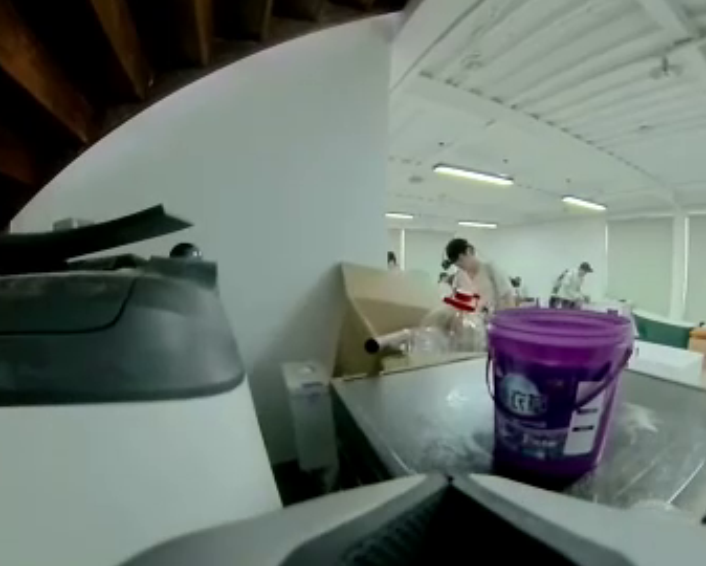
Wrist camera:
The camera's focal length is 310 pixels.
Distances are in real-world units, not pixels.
direct distance the point at (269,323)–the point at (432,300): 0.79 m
the point at (654,242) distance to camera: 3.67 m
nearer item, the point at (269,323) vs the point at (493,164): The point at (269,323)
